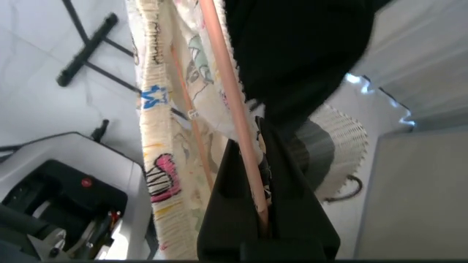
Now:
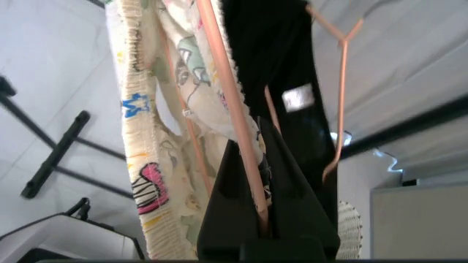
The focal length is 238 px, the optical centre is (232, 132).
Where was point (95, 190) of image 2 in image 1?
[121, 89]
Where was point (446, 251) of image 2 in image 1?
[440, 186]
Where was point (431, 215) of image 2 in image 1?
[433, 157]
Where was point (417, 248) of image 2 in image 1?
[413, 185]
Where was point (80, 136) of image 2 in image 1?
[108, 37]
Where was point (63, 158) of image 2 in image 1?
[93, 55]
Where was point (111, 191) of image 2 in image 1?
[136, 92]
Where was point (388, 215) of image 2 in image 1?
[391, 158]
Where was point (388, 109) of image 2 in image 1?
[415, 51]
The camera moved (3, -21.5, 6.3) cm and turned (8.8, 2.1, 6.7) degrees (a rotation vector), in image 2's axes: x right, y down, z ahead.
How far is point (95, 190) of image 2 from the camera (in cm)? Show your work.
Same point in image 1: (121, 89)
Lens distortion: small
Without the rotation = (121, 89) rotated by (-8.8, -2.1, -6.7) degrees = (109, 139)
Parallax in y = 139 − 190 = -51 px
Pixels from centre = 139 − 132 = 7 px
Depth = (focal length × move down − pixels from centre × move ahead) / parallax = (238 × (-21.5) − 7 × 6.3) / (-51) = (-5117 − 44.1) / (-51) = -5161.1 / (-51) = 101.2 cm
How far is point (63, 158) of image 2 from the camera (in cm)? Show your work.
Same point in image 1: (93, 55)
Lens distortion: small
Without the rotation = (93, 55) rotated by (-8.8, -2.1, -6.7) degrees = (80, 109)
Parallax in y = 109 − 158 = -49 px
Pixels from centre = 109 − 132 = -23 px
Depth = (focal length × move down − pixels from centre × move ahead) / parallax = (238 × (-21.5) − (-23) × 6.3) / (-49) = (-5117 − (-144.9)) / (-49) = -4972.1 / (-49) = 101.5 cm
